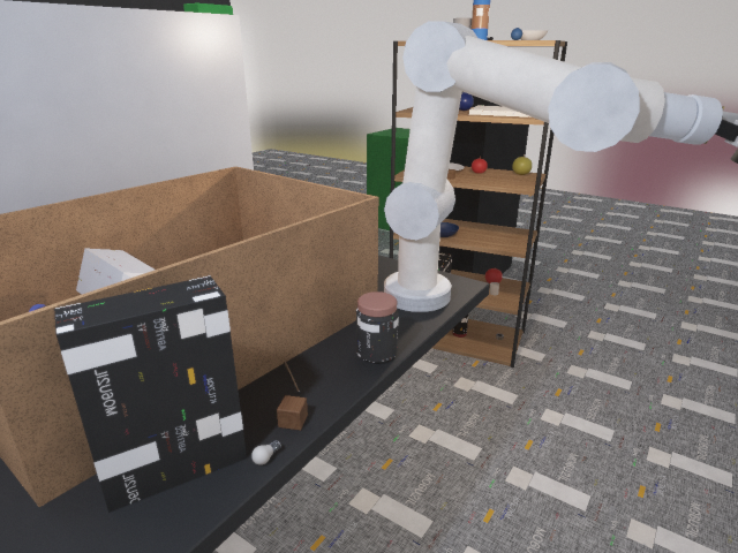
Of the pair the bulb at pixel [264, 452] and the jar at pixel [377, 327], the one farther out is the jar.
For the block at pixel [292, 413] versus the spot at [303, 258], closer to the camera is the block at pixel [292, 413].
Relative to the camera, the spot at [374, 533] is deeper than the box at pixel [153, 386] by 896 mm.
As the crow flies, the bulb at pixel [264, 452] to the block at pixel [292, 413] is 66 mm.
